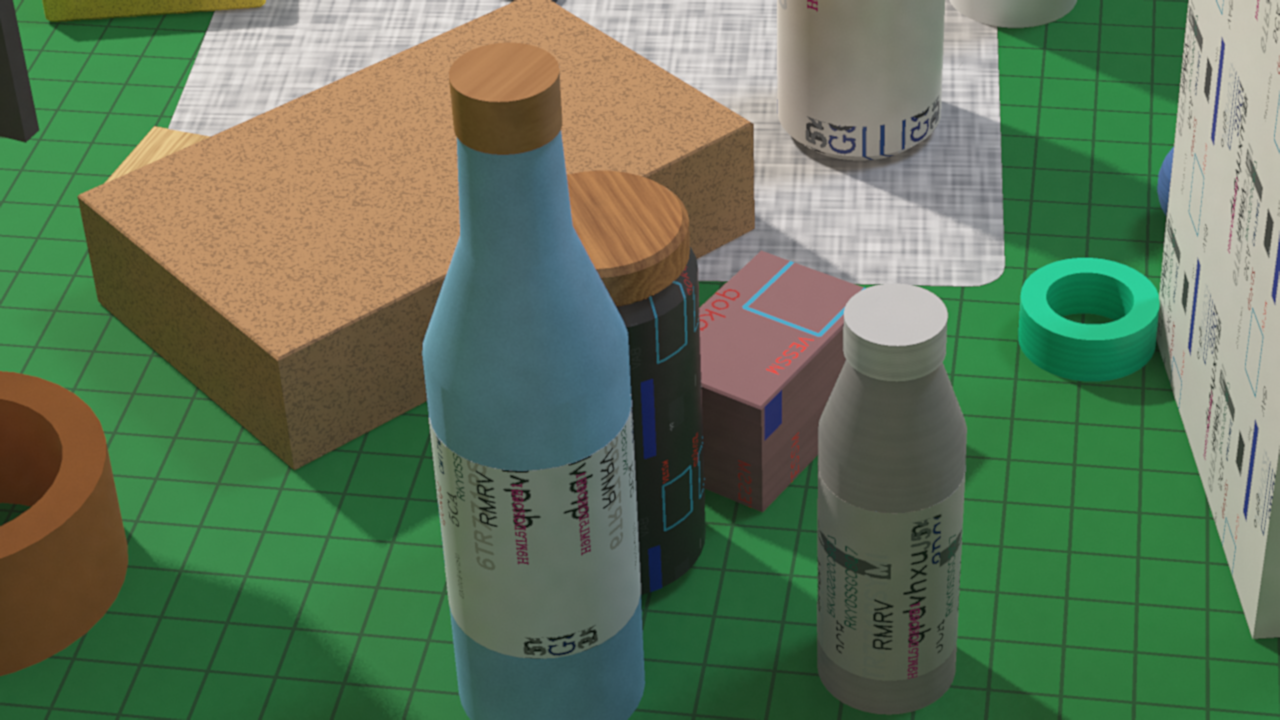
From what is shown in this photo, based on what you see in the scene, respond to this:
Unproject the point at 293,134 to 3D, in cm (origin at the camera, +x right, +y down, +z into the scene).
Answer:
(-13.3, -8.6, 105.0)

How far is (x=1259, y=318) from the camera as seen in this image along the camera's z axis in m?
0.85

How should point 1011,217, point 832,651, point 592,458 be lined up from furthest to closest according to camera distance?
point 1011,217 → point 832,651 → point 592,458

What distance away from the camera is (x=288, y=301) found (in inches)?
38.02

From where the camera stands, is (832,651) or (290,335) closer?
(832,651)

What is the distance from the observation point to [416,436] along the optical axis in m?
0.98

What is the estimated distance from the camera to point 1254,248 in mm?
854

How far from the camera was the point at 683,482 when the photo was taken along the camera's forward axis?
2.918 feet

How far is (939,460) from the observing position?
0.81 m

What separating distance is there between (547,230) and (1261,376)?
24.3 cm

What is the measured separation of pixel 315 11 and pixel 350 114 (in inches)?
6.90

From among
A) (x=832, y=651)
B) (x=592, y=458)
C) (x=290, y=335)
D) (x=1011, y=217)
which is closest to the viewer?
(x=592, y=458)

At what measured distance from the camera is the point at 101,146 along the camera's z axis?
44.94 inches

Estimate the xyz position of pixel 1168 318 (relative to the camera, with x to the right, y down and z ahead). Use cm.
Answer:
(19.0, -1.5, 98.9)

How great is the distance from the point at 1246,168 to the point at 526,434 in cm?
24.9

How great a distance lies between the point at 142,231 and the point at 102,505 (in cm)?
13.8

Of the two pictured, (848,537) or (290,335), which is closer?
(848,537)

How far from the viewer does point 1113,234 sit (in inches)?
41.98

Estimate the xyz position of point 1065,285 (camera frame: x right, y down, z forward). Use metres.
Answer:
(0.158, -0.028, 1.017)

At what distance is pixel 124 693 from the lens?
887mm

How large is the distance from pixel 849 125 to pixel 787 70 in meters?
0.03

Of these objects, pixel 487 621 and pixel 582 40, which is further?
pixel 582 40

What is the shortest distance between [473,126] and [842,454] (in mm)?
157
